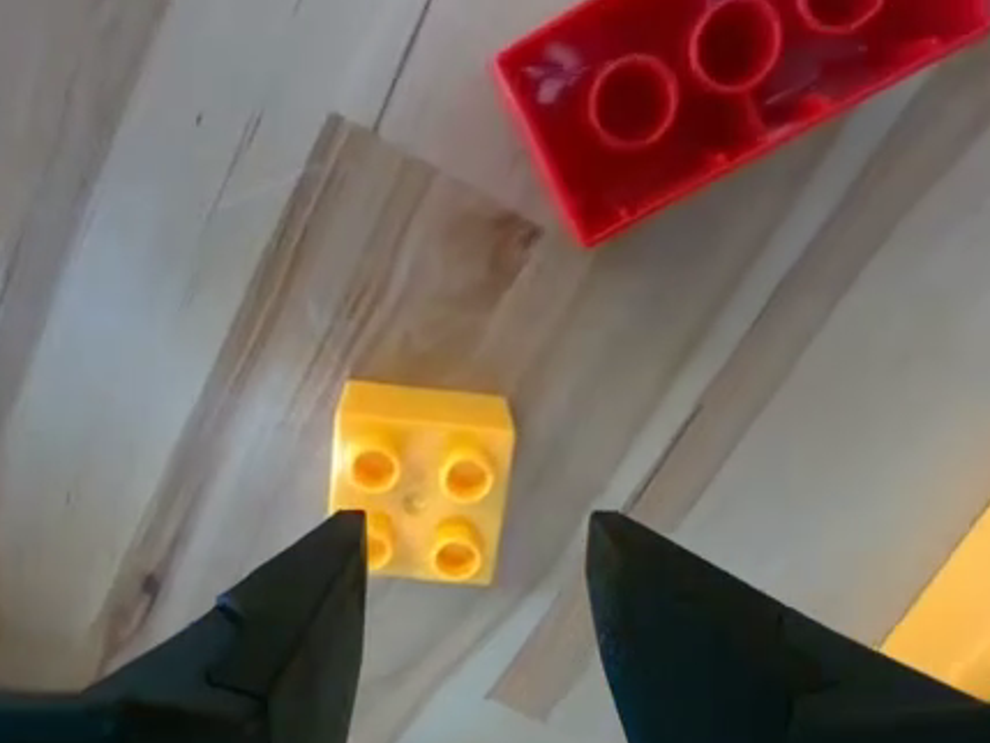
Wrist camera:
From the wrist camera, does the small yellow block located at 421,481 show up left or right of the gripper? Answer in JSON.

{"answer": "left"}

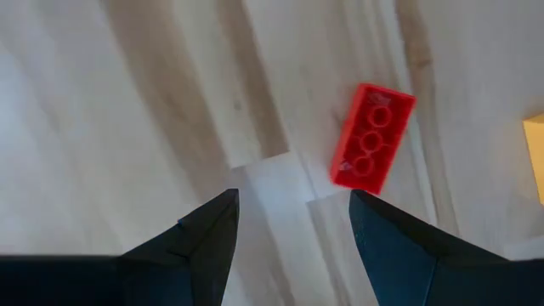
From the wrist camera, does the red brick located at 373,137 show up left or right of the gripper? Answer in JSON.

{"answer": "right"}

